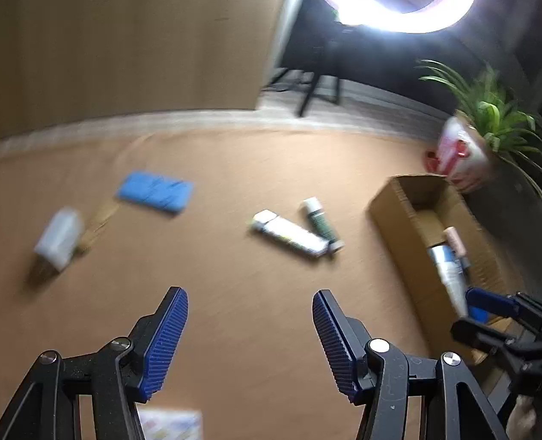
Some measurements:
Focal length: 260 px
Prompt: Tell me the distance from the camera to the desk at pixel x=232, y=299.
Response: It's about 9.2 in away.

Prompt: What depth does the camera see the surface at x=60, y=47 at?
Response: Depth: 8.4 in.

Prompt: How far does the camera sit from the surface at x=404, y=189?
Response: Roughly 13.8 in.

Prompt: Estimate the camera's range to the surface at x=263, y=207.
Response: Maybe 12.1 in.

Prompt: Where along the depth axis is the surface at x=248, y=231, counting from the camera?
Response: Approximately 11.1 in.

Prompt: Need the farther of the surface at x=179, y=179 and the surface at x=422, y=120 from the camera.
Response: The more distant is the surface at x=422, y=120.

